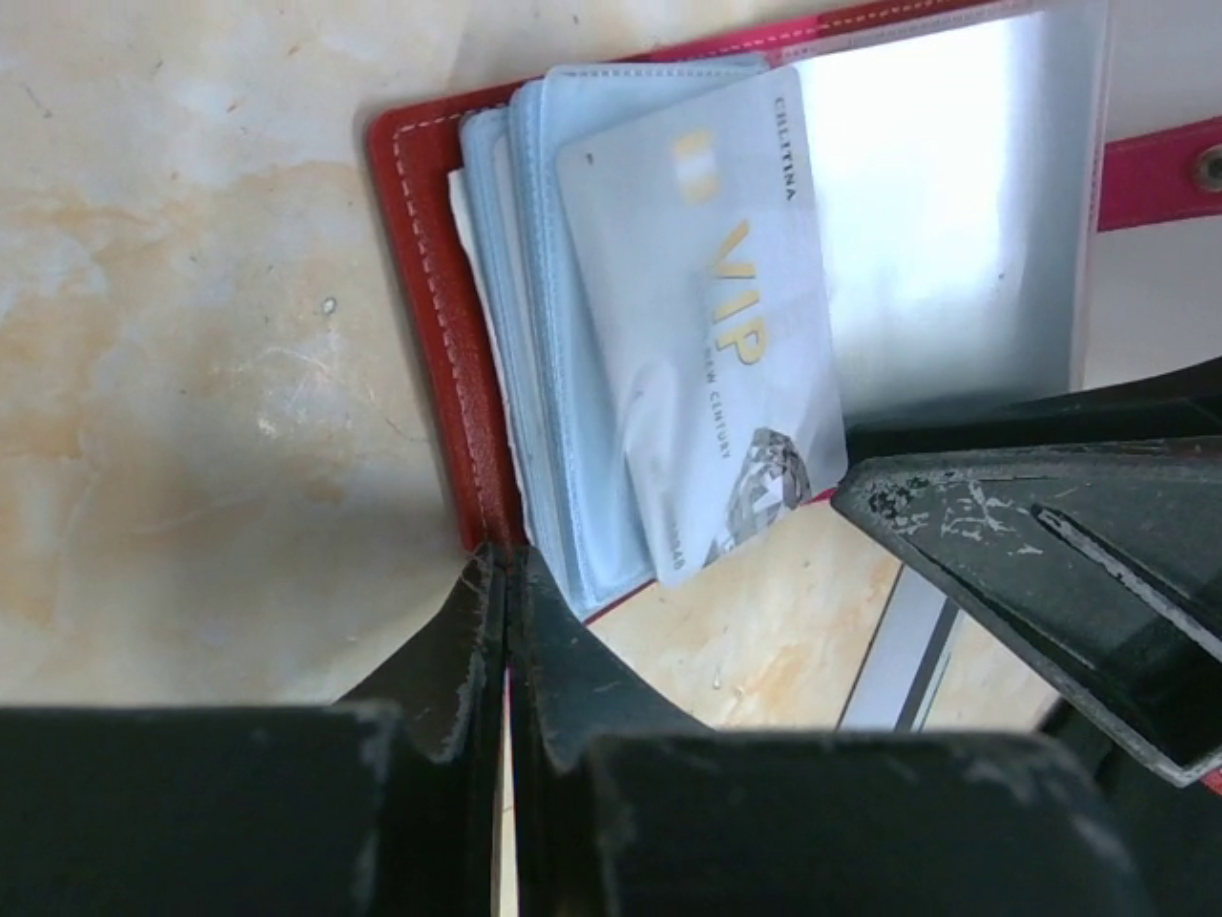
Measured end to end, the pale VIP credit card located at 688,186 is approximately eight centimetres.
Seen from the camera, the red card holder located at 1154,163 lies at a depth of twenty-one centimetres.
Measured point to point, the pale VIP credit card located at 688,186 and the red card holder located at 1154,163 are sixteen centimetres apart.
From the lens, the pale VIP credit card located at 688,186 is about fourteen centimetres away.
